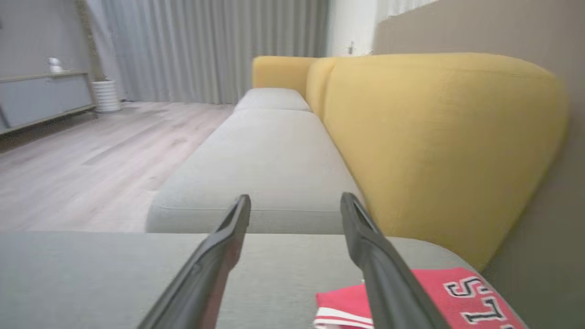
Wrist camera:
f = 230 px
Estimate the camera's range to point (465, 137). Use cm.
40.5 centimetres or so.
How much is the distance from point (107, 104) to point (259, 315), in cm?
Close to 344.0 centimetres.
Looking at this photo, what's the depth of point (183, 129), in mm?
Approximately 2192 millimetres.
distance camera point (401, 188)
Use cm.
Looks like 50.4 centimetres.
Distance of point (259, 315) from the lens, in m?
That's 0.258 metres.
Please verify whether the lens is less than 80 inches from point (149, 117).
no
